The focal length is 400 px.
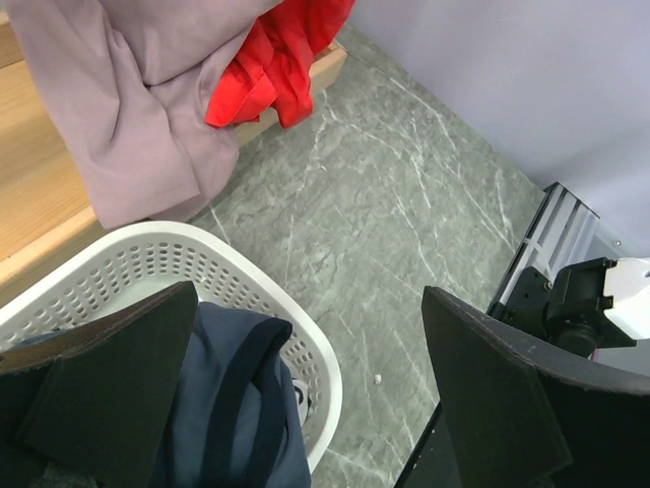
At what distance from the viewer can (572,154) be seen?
0.607 meters

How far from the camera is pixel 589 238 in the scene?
631 millimetres

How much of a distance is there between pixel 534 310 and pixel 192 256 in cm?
39.5

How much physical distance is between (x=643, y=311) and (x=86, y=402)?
425 millimetres

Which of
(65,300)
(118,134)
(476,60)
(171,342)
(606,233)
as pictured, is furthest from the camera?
(606,233)

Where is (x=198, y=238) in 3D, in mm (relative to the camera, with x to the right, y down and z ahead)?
(-105, -7, 334)

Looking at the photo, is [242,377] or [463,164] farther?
[463,164]

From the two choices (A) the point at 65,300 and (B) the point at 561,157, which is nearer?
(A) the point at 65,300

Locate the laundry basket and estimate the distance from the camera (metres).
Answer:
[152, 254], 0.350 metres

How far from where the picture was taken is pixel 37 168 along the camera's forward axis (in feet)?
1.291

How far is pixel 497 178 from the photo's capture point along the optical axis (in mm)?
617

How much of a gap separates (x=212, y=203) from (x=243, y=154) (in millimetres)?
79

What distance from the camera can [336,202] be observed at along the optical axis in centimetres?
50.0

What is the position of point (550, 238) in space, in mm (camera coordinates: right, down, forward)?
(347, -12, 602)

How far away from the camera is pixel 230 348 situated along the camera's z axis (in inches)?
10.53

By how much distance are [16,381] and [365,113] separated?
1.861ft

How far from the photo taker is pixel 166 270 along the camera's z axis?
1.244 ft

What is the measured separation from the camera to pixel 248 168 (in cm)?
47.8
